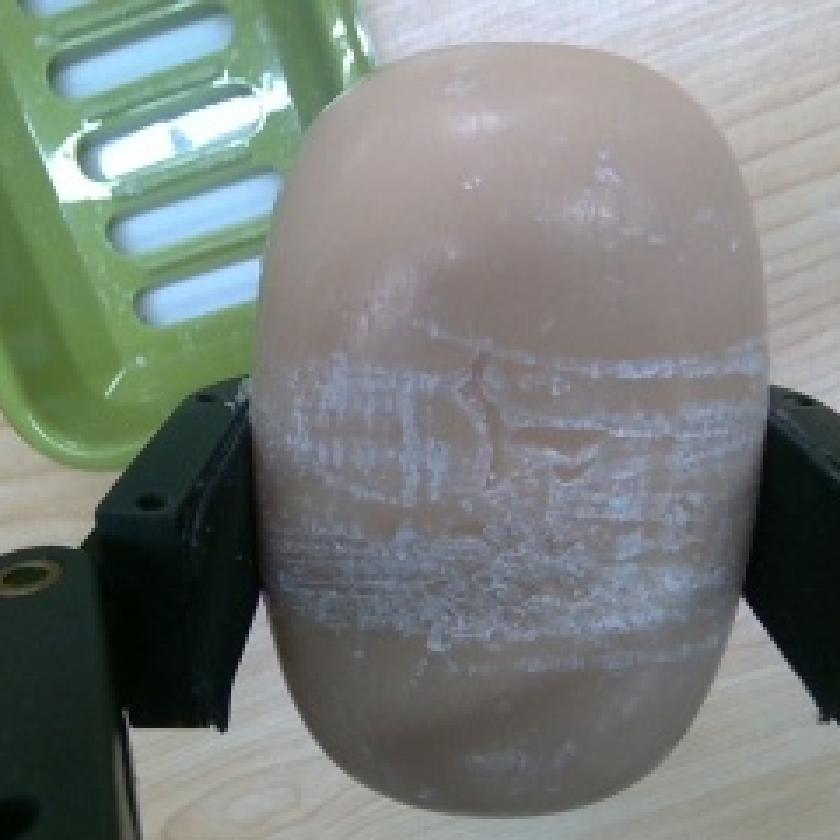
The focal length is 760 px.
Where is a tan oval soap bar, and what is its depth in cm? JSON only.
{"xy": [512, 376], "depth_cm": 6.3}
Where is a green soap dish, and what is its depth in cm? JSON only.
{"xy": [92, 120], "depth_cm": 16.8}
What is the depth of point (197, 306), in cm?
17.9
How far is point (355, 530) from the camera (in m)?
0.069
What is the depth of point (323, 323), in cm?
6.4
